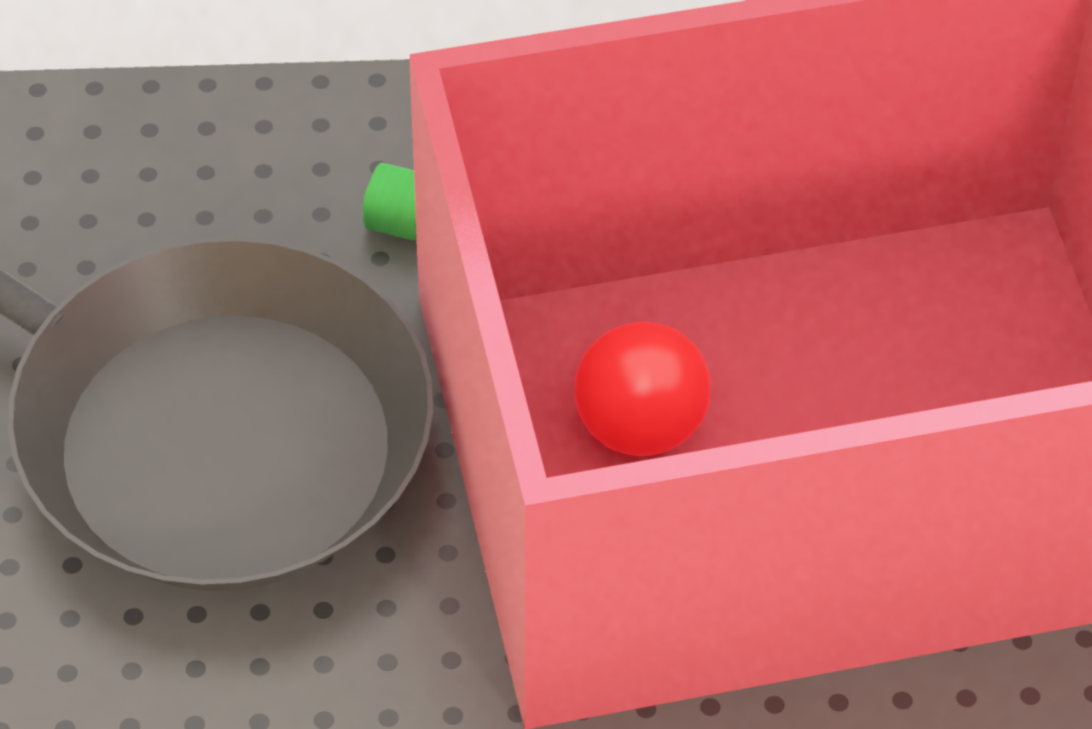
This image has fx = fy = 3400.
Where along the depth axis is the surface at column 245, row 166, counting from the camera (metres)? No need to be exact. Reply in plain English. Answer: The picture puts the surface at column 245, row 166 at a depth of 2.1 m.
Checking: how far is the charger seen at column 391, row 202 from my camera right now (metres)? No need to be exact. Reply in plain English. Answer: The camera depth at the charger seen at column 391, row 202 is 2.0 m.
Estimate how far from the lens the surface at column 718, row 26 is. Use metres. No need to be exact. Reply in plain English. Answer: The picture puts the surface at column 718, row 26 at a depth of 1.9 m.
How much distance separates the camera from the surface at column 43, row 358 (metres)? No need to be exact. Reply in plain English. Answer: From the lens, the surface at column 43, row 358 is about 1.9 m away.
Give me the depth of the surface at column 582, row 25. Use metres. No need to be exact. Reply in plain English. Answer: The camera is separated from the surface at column 582, row 25 by 2.3 m.
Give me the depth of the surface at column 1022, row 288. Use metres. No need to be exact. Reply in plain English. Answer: The surface at column 1022, row 288 has a depth from the camera of 2.0 m.
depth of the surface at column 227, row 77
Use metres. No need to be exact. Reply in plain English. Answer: The camera sees the surface at column 227, row 77 at a depth of 2.1 m.
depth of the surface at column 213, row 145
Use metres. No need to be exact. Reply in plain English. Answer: The camera depth at the surface at column 213, row 145 is 2.1 m.
